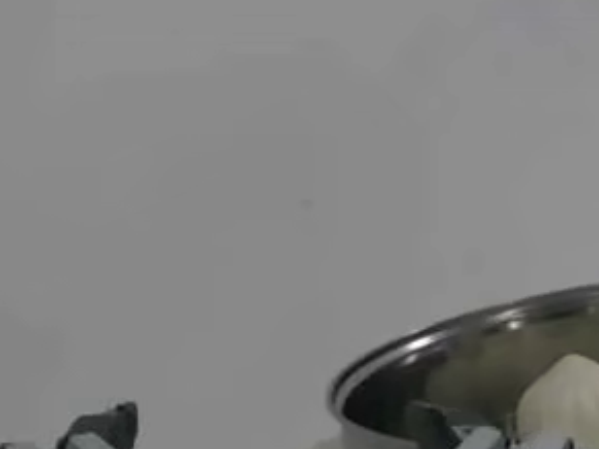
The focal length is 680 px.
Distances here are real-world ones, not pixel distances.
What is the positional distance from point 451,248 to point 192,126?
27.1cm

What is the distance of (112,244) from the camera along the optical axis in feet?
1.967

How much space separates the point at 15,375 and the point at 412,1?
503 millimetres

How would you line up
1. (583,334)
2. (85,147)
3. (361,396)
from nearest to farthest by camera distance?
(361,396), (583,334), (85,147)

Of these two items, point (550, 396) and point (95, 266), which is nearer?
point (550, 396)

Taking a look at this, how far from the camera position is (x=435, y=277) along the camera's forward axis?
2.160 feet

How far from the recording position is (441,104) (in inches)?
25.99

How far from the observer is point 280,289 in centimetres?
63.0

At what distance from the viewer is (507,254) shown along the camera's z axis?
2.204 ft

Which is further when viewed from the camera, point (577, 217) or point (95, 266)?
point (577, 217)

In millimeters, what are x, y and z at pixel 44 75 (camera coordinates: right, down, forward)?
(-227, -132, 588)

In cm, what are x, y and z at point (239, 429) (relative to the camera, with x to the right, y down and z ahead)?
(-5.7, 19.1, 62.1)

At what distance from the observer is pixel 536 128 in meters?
0.678

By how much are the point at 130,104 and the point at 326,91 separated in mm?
180

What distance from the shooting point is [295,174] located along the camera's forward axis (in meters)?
0.633

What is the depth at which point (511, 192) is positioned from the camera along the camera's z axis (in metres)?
0.673

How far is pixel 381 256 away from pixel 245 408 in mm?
192

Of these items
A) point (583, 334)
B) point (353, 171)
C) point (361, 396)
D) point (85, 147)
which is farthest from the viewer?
point (353, 171)

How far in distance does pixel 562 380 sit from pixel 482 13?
40.6 centimetres

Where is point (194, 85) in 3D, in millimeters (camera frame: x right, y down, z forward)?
(-97, -125, 615)

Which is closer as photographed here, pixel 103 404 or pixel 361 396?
pixel 361 396

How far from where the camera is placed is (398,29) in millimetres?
652

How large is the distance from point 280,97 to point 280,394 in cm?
27.5
